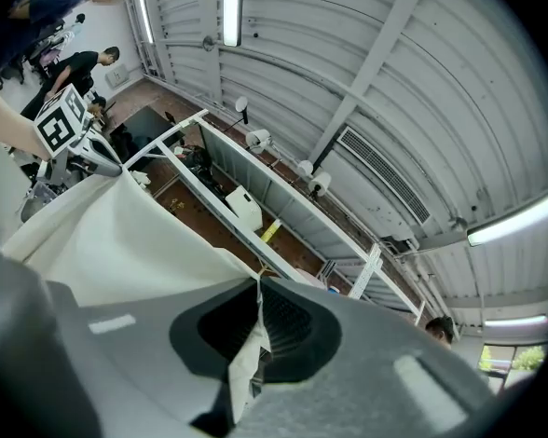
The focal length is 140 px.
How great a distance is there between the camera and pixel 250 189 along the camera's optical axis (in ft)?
4.793

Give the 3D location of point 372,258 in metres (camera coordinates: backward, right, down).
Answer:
(-0.935, 0.731, 0.301)

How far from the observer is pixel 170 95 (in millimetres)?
1790

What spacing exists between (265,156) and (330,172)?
876 mm

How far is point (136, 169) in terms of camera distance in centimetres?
88.2

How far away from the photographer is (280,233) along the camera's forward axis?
5.018 feet

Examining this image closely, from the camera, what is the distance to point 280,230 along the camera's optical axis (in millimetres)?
1536

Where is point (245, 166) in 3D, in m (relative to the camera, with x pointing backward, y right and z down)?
(-1.146, -0.243, -0.456)

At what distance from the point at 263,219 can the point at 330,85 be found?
154.5 cm

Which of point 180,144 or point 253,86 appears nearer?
point 180,144

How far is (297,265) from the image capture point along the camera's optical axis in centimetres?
148.1

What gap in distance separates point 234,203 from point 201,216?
2.457 feet

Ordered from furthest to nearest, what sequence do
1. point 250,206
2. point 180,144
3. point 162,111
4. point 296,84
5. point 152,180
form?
point 162,111 > point 152,180 > point 296,84 > point 180,144 > point 250,206

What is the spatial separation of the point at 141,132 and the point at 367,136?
250.3 centimetres

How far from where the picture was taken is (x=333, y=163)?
1.352m

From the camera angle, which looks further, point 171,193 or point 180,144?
point 171,193

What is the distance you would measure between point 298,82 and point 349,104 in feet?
2.120

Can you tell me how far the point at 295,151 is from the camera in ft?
6.316

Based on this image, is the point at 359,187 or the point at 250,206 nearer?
the point at 250,206

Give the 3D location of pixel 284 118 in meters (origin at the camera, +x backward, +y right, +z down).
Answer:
(-1.601, 0.165, -1.317)

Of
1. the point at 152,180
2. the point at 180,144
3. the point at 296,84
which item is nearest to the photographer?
the point at 180,144

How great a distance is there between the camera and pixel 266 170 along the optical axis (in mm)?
962

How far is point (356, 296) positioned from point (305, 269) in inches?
26.73
